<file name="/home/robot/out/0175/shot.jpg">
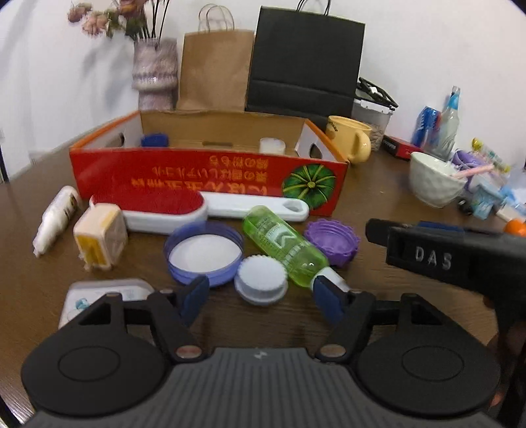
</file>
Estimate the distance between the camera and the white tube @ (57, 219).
8 in.
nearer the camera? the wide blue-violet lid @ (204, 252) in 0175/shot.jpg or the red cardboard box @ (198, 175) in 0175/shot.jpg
The wide blue-violet lid.
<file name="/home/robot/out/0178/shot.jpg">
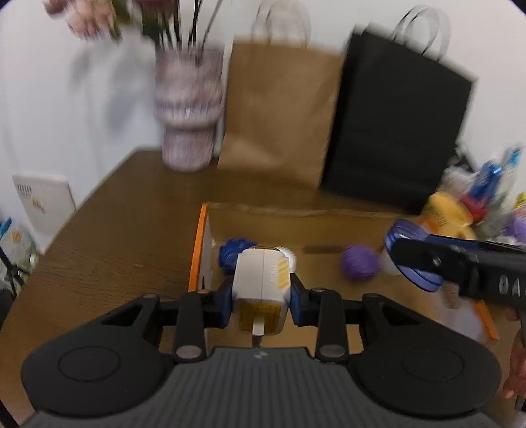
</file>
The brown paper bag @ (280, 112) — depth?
16 in.
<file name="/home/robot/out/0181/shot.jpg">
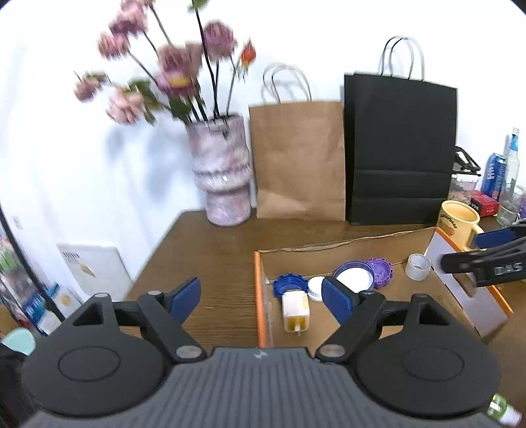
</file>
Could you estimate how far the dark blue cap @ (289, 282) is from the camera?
14 in.
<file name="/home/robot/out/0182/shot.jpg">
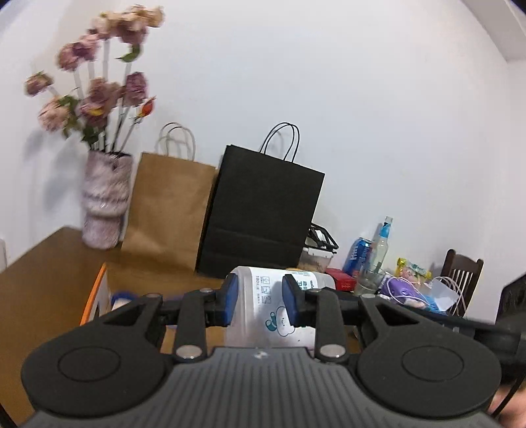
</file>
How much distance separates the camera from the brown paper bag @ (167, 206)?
23 in.
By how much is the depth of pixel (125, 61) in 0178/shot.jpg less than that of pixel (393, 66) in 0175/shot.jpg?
4 in.
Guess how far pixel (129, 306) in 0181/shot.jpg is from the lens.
3 in.
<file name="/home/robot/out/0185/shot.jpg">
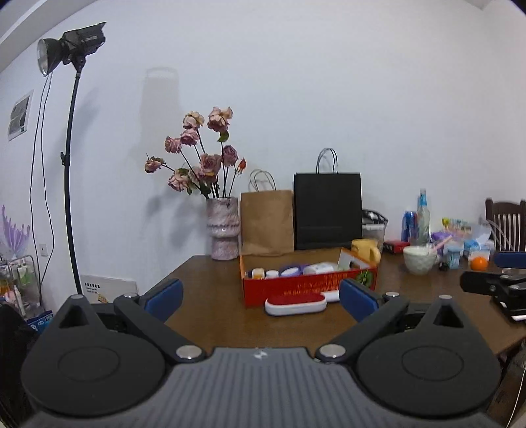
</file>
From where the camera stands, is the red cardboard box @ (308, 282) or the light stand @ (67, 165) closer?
The red cardboard box.
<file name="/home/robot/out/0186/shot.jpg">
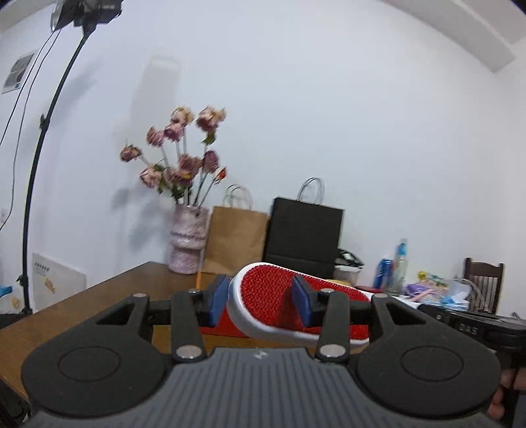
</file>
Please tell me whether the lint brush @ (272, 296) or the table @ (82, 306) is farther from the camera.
The table.
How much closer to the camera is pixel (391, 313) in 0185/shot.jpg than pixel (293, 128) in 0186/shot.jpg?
34 in.
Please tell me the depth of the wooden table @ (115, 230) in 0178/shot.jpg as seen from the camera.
12 in.
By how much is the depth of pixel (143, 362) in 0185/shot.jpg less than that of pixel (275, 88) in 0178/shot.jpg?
14 in.
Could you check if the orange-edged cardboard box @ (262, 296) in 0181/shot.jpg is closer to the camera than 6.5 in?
No.
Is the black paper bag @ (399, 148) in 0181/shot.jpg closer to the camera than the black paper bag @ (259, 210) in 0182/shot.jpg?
Yes.
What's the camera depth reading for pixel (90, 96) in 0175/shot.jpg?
26 in.
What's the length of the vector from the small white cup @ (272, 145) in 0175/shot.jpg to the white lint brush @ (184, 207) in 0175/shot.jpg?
10 in.
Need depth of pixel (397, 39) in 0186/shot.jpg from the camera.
39 in.
